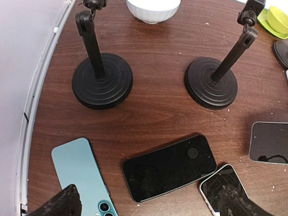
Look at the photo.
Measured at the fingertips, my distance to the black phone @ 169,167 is 16.6cm.
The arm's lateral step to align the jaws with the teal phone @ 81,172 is 10.7cm left.
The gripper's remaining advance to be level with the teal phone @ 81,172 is 11.2cm.
